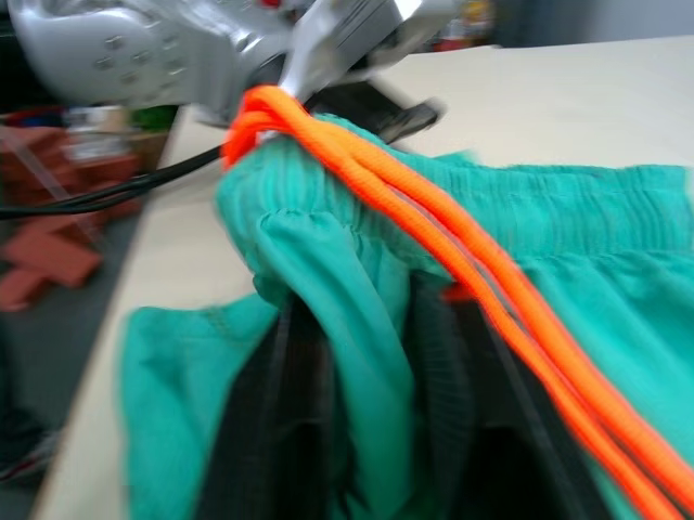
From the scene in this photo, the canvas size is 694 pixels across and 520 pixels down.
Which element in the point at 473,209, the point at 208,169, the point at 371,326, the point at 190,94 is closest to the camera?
the point at 371,326

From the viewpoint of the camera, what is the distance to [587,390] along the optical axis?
79mm

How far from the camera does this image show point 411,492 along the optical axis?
71 millimetres

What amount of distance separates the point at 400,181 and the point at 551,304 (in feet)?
0.169

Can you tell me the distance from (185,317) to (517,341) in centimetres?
11.0

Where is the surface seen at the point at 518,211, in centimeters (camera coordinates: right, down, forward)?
(4.6, -1.2, 11.3)

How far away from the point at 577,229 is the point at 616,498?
0.216 feet

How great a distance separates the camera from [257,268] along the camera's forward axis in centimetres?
8.5

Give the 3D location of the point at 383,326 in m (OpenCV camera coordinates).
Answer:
(0.006, 0.012, 0.073)

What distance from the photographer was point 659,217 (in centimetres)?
11.6

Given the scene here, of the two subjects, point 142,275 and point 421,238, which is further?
point 142,275

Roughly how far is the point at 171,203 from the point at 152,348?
0.559ft

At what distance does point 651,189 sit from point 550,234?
0.037 m

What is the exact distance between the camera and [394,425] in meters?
0.070

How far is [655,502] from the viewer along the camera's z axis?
7.2 cm

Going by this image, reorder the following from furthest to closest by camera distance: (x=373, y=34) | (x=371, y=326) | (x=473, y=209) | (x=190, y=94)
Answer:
(x=190, y=94) > (x=373, y=34) > (x=473, y=209) > (x=371, y=326)

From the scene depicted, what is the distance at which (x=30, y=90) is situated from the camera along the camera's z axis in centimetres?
19.9

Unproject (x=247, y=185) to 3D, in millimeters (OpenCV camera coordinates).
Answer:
(-20, -14, 84)

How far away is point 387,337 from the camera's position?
73 mm

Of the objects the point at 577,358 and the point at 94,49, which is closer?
the point at 577,358

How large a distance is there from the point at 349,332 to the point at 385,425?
16mm

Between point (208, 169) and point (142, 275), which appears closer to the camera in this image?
point (142, 275)

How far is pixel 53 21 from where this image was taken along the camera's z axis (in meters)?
0.181
